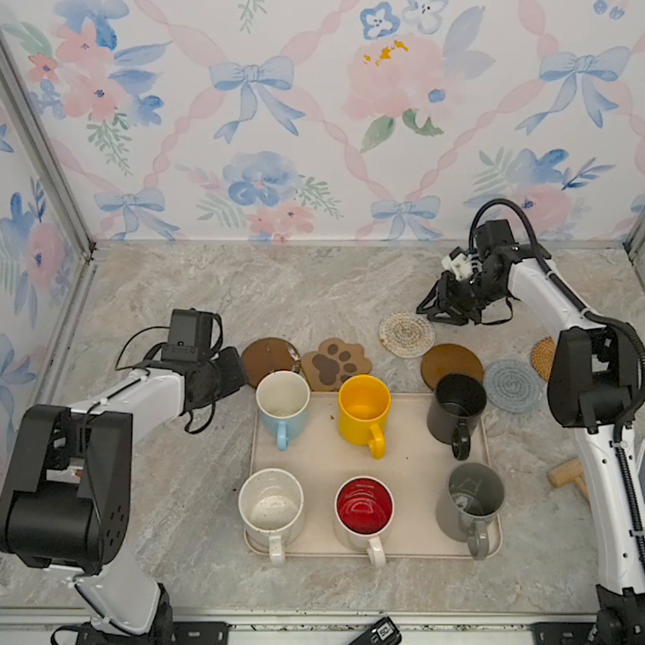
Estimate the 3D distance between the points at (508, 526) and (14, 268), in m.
0.925
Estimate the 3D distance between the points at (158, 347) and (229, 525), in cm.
29.8
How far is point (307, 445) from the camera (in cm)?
95.1
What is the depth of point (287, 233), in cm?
125.1
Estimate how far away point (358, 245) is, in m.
1.248
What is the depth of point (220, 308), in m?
1.125
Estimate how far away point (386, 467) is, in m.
0.929
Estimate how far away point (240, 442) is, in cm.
94.7
